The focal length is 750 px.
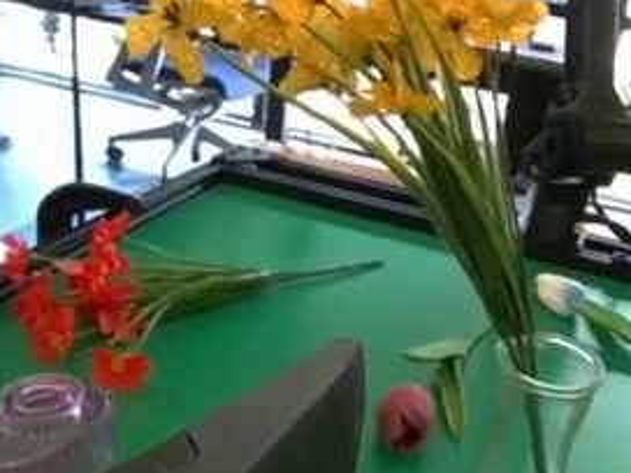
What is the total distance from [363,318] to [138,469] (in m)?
0.540

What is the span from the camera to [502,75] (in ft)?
3.400

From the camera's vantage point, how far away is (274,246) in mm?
711

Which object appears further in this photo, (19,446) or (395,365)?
(395,365)

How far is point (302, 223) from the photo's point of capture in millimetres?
769

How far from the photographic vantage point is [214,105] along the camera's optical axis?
3117 millimetres

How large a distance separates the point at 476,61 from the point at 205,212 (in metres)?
0.514

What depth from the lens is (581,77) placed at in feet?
2.219

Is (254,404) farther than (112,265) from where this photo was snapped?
No

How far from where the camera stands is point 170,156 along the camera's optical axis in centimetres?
327.2

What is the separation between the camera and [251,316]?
0.596 meters

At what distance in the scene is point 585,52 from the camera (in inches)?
26.06

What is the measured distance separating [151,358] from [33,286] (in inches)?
3.91

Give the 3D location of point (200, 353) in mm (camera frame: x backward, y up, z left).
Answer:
(-544, -81, 76)

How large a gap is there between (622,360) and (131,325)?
374 millimetres

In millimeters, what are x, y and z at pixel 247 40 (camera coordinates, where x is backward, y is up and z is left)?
(-257, 64, 21)

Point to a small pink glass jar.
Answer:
(40, 439)

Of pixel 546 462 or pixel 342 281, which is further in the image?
pixel 342 281
